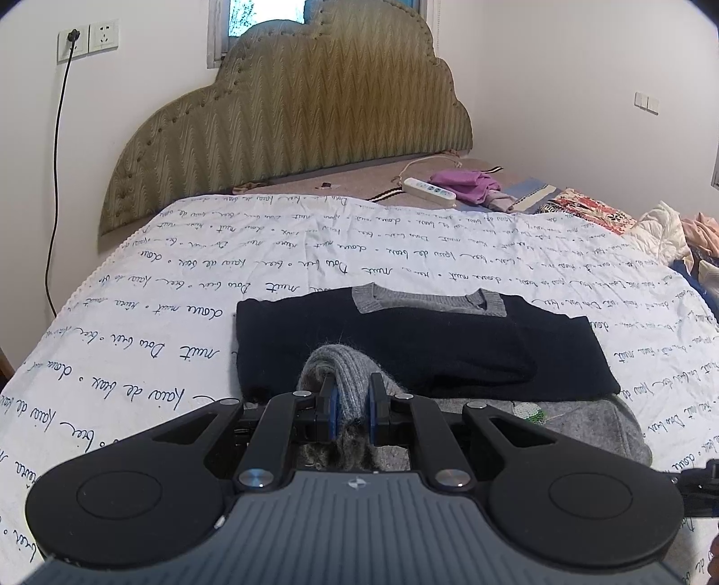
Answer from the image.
Depth ordering question: the scalloped headboard seen at 292,117 in front of the spot at 627,406 relative to the camera? Answer yes or no. Answer: no
Is the gap between the camera and the sweater seen at 449,347 smaller than 8 inches? Answer yes or no. Answer: no
Nearer to camera: the bedsheet seen at 315,252, or the crumpled purple cloth seen at 465,184? Answer: bedsheet
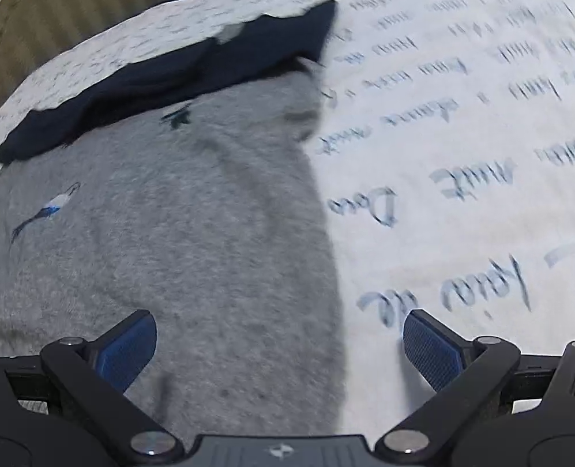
Depth ordering question: the spot at 179,41 in front of the spot at 245,317 relative to the camera? Answer yes or no. Answer: no
Is the gap between the camera and the spot at 218,14 smaller than 15 inches? Answer yes or no. Answer: no
Nearer to camera: the spot at 371,94, or the spot at 572,172? Answer: spot at 572,172
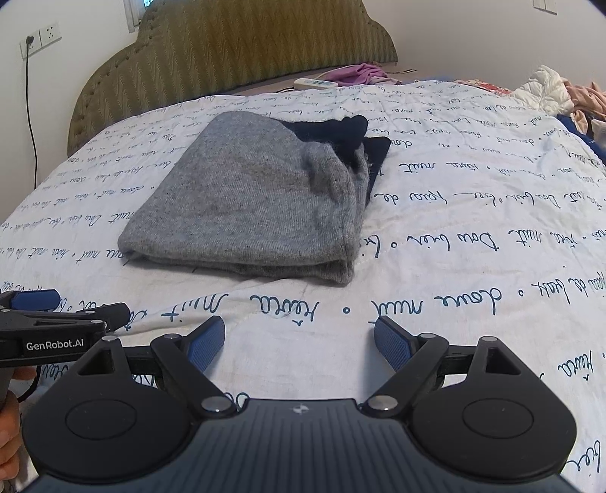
Depth ordering question: the spot at 378,107 in front of the headboard seen at 235,46 relative to the camera? Answer yes or no. Answer: yes
Is the gap between the camera and the spot at 61,287 smaller than 5 inches? Answer yes or no. Answer: no
Nearer to camera: the spot at 446,294, or the spot at 492,165? Answer: spot at 446,294
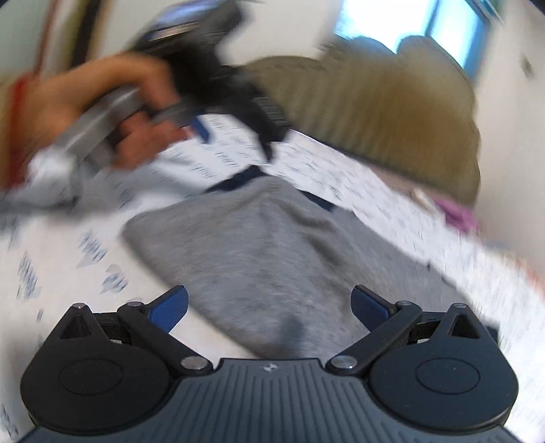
Depth ordering question: the folded grey sweater seen at 259,245 in front of the spot at 205,257 relative to the camera? Answer yes or no. Answer: no
Is the gap between the camera and the spot at 418,157 smaller than 88 inches? Answer yes or no. Answer: yes
Nearer to camera: the spot at 299,321, or the spot at 284,24? Answer: spot at 299,321
